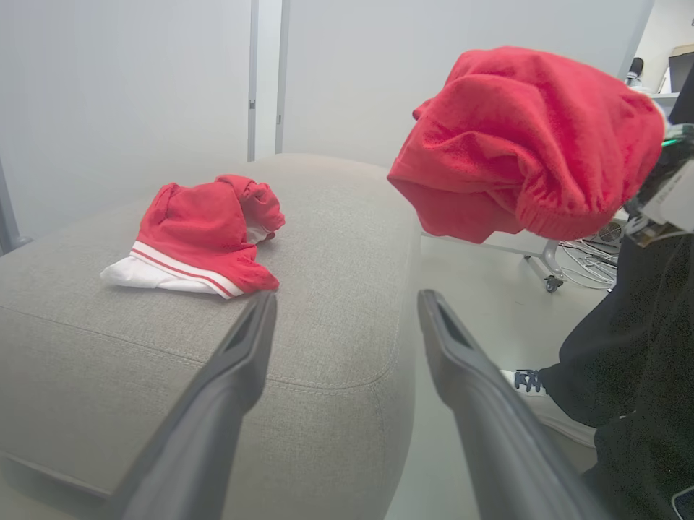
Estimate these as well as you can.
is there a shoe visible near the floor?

yes, there's a light-colored shoe with dark laces on the right side.

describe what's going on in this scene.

a red and white piece of clothing lies crumpled on a gray upholstered seat, while another red fabric item is held up on the right by what looks like a second gripper. two gray gripper fingers reach in from the bottom, and someone in dark pants is standing or sitting at the right edge. pale panels fill the background.

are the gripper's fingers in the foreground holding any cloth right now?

no, the two gray fingers are open with nothing between them.

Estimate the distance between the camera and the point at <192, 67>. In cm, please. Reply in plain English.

The point at <192, 67> is at a depth of 104.4 centimeters.

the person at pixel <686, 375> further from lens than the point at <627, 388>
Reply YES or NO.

NO.

